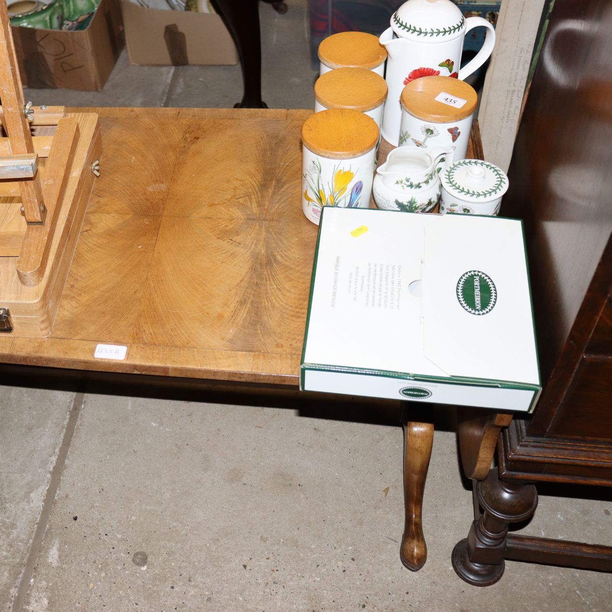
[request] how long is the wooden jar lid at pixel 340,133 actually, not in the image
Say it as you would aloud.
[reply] Ten centimetres.
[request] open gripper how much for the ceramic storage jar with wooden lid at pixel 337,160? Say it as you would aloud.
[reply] Ten centimetres.
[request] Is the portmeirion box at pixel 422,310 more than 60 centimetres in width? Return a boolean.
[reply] False
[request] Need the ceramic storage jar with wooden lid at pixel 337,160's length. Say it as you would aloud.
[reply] Fifteen centimetres.
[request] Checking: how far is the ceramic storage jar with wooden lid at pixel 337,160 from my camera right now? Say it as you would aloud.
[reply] One hundred fifty centimetres.
